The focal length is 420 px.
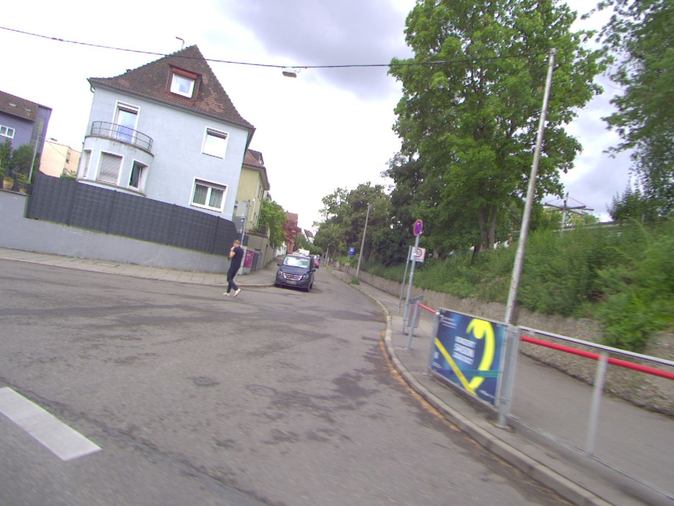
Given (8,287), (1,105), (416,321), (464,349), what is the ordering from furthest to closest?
(1,105), (416,321), (8,287), (464,349)

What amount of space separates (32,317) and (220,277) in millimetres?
13476

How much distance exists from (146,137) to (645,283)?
23.1 metres

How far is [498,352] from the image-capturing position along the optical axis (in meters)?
5.05

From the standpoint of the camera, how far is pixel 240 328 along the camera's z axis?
827 cm

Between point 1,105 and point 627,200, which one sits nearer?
point 627,200

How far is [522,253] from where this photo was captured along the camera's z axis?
15780mm

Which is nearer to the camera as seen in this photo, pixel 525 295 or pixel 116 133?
pixel 525 295

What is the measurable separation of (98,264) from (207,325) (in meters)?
11.3

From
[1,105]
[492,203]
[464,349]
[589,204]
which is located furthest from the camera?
[1,105]

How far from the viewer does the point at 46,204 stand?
17378 mm

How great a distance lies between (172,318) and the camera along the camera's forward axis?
311 inches

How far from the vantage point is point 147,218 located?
18482mm

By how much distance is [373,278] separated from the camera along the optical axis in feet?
153

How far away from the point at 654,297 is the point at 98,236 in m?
19.0

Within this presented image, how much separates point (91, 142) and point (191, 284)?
449 inches

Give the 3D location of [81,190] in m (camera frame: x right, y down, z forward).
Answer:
(-10.77, -2.51, 17.74)

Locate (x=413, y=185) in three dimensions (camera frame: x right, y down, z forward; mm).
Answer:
(7234, -6092, 39419)

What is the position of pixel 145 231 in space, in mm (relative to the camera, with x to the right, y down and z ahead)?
(-8435, -887, 18463)

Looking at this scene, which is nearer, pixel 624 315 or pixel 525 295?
pixel 624 315

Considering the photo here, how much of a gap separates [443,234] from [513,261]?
8.98 m

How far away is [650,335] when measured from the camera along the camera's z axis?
6.57 m

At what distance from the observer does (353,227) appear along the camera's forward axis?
5173 cm
